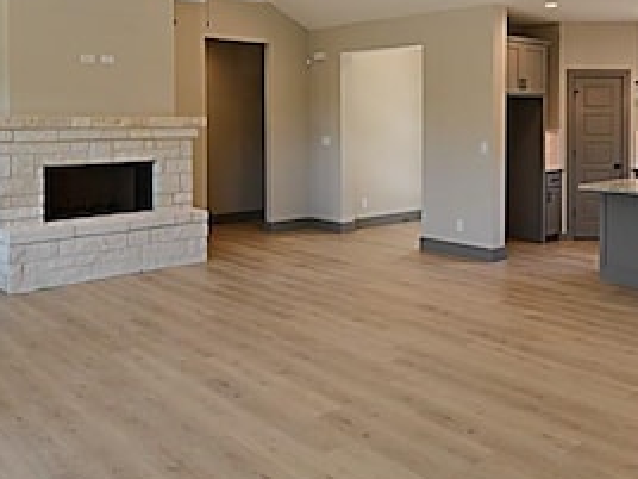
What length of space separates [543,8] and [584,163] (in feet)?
6.98

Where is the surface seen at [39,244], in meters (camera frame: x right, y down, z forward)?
(-2.40, 0.00, 7.12)

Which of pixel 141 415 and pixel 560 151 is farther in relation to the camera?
pixel 560 151

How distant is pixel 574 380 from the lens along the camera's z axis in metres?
4.23

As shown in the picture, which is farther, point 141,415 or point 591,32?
point 591,32

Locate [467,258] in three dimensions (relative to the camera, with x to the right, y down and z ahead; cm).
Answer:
(159, 20, 780)

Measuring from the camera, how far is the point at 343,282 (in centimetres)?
700

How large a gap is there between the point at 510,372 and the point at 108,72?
5.15 meters

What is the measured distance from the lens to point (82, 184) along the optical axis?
7.99m

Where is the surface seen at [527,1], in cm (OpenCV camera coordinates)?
(209, -240, 704)

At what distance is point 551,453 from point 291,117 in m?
7.33

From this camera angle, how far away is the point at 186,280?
736 cm

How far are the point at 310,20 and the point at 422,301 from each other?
15.8 ft

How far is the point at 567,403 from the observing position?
12.8 ft

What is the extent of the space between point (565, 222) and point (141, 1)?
5.48 meters

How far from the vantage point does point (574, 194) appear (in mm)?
8835

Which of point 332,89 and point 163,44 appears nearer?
point 163,44

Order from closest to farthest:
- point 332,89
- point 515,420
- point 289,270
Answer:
point 515,420, point 289,270, point 332,89

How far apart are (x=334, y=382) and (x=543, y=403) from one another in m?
1.21

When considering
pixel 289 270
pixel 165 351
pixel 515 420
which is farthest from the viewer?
pixel 289 270

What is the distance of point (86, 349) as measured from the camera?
5.36 metres

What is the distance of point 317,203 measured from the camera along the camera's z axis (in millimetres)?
10338

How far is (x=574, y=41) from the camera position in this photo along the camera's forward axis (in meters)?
8.55
